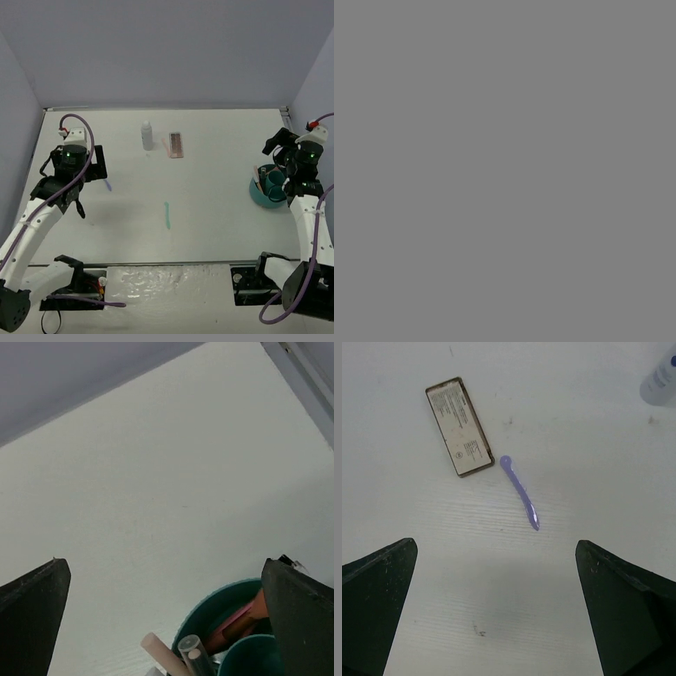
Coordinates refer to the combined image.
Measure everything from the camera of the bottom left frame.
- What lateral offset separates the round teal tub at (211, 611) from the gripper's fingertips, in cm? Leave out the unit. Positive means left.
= -4.0
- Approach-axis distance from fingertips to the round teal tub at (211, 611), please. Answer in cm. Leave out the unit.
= 4.5
